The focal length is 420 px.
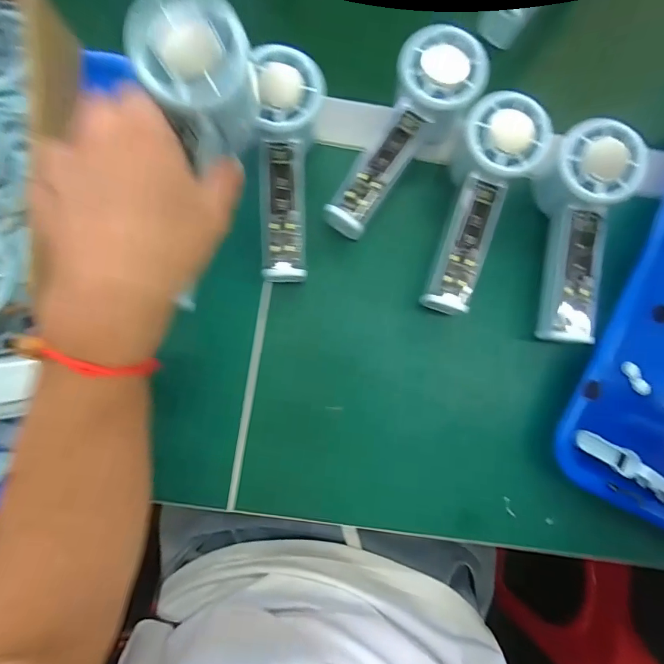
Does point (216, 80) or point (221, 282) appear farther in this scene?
point (221, 282)

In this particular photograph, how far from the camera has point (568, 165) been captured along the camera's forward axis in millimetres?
287

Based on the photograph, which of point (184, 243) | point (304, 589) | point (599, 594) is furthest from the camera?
point (599, 594)

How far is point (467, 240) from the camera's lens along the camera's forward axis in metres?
0.299

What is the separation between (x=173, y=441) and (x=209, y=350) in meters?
0.070

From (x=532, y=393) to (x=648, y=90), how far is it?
37.32 inches

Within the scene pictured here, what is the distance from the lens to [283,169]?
0.971ft

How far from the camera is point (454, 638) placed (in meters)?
0.354

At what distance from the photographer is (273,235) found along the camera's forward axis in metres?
0.299

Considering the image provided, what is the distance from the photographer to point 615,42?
91.1cm

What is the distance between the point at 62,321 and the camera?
0.179 m

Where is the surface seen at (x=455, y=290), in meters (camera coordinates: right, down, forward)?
(0.089, -0.030, 0.299)

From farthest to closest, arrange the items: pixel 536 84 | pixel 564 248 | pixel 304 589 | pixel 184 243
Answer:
pixel 536 84 > pixel 304 589 > pixel 564 248 > pixel 184 243

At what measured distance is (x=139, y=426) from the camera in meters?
0.215

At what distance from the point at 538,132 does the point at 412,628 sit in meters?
0.391

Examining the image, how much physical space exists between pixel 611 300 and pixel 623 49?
3.080 feet

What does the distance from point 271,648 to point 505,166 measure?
1.128ft

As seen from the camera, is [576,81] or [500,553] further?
[576,81]

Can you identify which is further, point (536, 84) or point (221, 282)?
point (536, 84)

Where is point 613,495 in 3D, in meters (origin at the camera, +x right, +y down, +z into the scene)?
(0.206, 0.119, 0.304)

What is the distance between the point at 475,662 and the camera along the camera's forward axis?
1.140ft

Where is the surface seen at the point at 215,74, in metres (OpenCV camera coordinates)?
(-0.058, -0.129, 0.208)

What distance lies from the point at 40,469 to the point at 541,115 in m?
0.358
